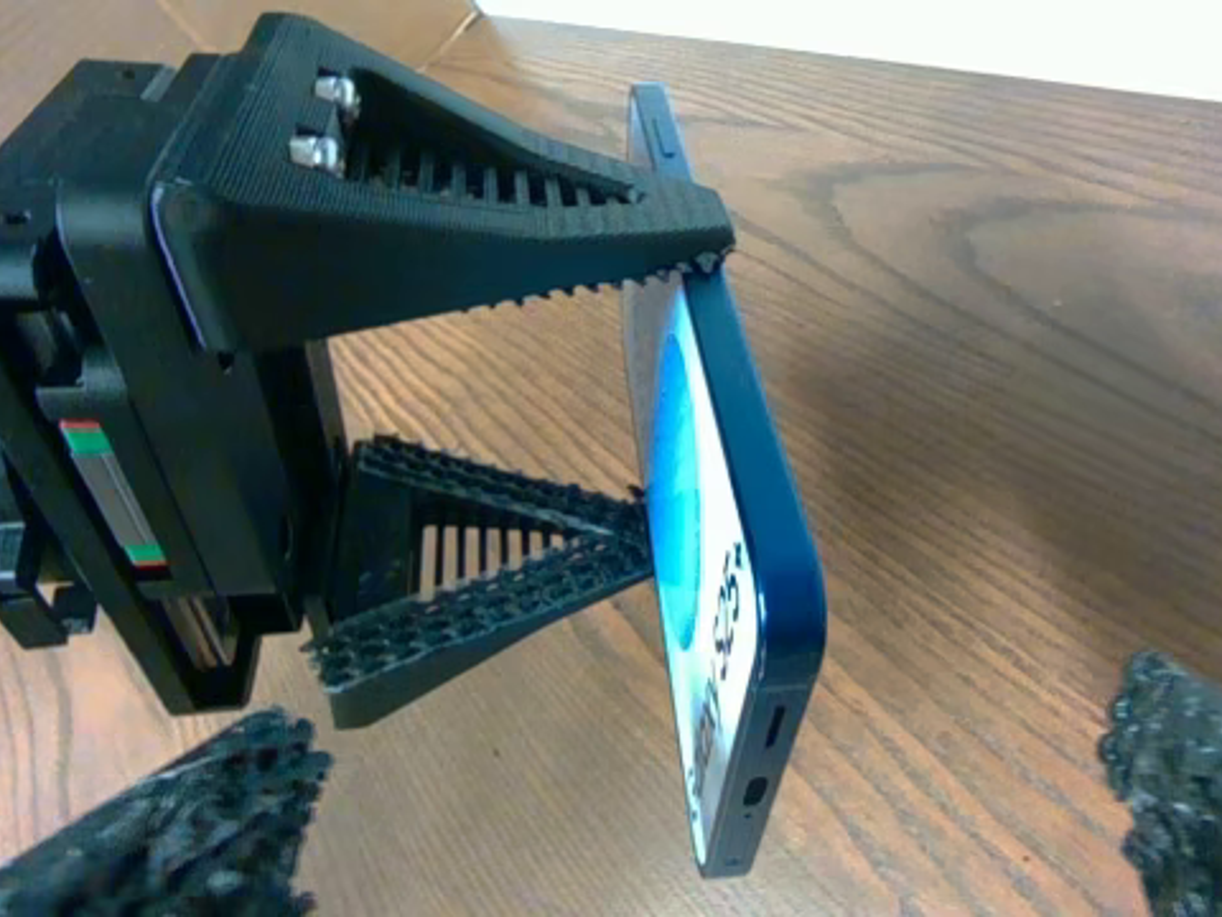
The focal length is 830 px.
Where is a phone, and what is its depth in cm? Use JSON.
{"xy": [731, 546], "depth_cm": 9.7}
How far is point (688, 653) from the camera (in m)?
0.14
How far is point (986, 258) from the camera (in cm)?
35.7
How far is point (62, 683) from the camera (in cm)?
48.0
